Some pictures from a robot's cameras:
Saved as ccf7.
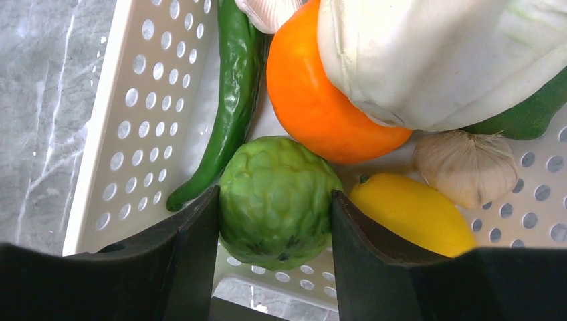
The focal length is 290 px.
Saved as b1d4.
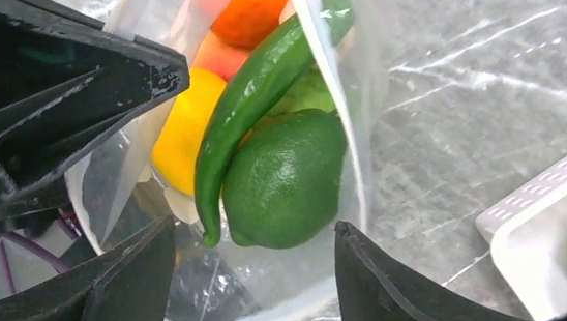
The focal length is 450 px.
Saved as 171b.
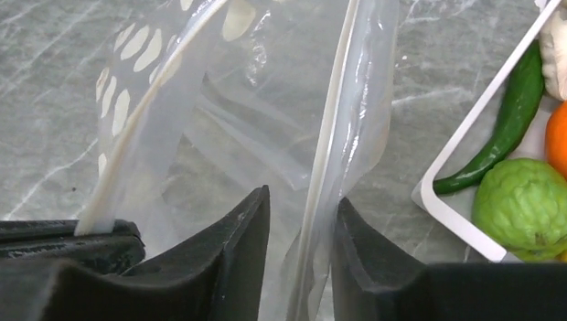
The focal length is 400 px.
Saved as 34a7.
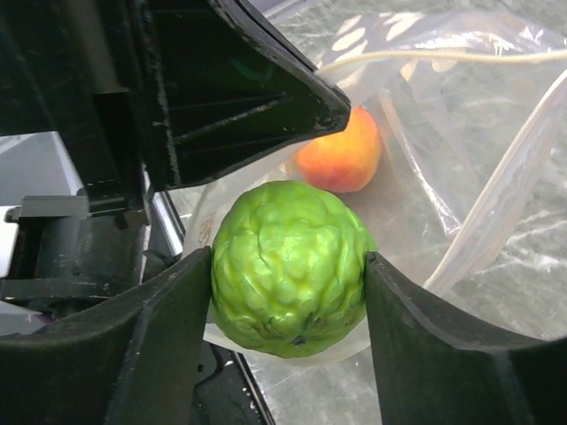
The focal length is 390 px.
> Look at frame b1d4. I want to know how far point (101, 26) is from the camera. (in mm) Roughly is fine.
165 millimetres.
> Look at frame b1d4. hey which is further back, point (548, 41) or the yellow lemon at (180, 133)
Point (548, 41).
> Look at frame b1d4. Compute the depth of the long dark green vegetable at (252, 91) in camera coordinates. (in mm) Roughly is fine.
231 millimetres.
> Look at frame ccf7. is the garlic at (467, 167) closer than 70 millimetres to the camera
No.
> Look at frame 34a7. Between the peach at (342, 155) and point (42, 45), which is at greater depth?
The peach at (342, 155).
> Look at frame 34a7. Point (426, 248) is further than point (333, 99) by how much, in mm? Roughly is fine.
183 millimetres.
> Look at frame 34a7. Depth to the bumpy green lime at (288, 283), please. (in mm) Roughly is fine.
122 millimetres.
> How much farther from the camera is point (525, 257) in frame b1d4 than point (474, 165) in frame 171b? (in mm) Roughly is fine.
63 millimetres.
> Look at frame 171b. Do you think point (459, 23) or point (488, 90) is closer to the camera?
Point (488, 90).
